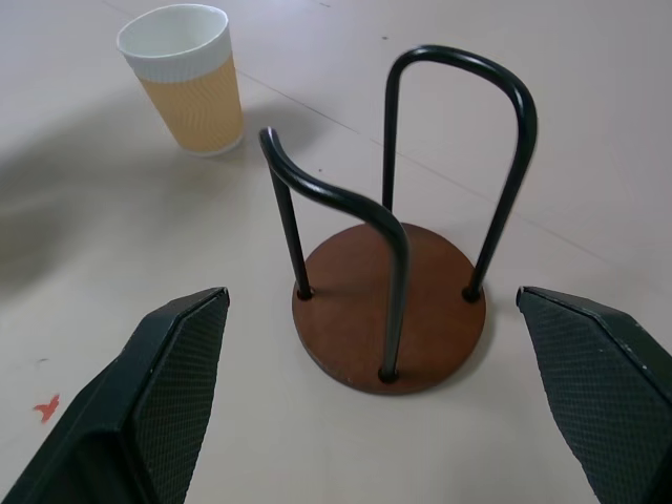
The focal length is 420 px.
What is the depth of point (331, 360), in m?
0.206
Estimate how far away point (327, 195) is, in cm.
10.9
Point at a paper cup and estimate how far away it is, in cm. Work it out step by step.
Pixel: (187, 72)
Opposite edges: (144, 87), (234, 74)
Size in the image = √((234 − 144)² + (87 − 74)²) = 91 px
Actual size ≈ 6.1 cm
Distance from the camera = focal length × actual size / size in the image = 420 × 6.1 / 91 = 28.2 cm
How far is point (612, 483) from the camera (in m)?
0.069
